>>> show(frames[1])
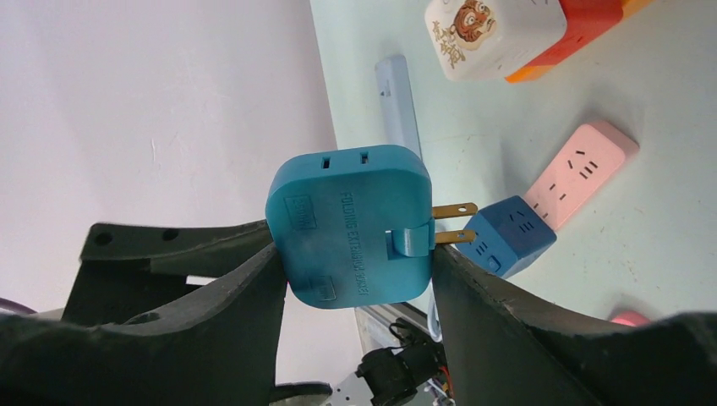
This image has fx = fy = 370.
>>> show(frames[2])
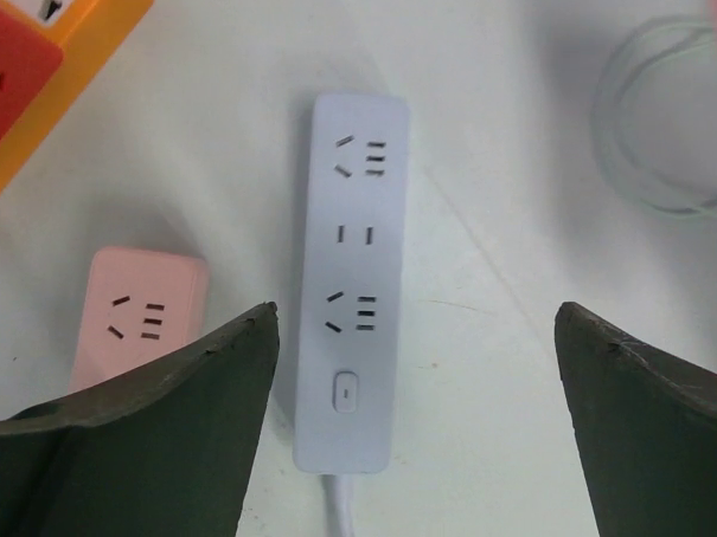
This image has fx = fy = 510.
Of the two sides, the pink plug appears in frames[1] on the right.
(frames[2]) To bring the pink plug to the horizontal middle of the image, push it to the right.
